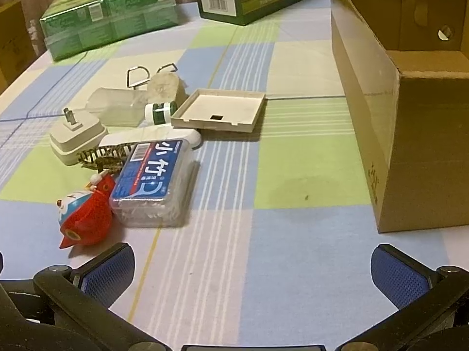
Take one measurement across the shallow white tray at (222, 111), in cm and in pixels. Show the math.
True size ≈ 9.4 cm
Edges: (180, 107), (262, 113)
Apparent size = sqrt((262 - 180)^2 + (113 - 107)^2) = 82 px
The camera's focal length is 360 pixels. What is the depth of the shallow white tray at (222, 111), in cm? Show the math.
Depth = focal length * true size / apparent size = 360 * 9.4 / 82 = 41.3 cm
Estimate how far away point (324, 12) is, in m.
0.66
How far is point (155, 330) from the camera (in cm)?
21.7
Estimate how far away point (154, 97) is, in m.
0.42
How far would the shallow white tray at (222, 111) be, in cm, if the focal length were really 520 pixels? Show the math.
Depth = focal length * true size / apparent size = 520 * 9.4 / 82 = 59.6 cm
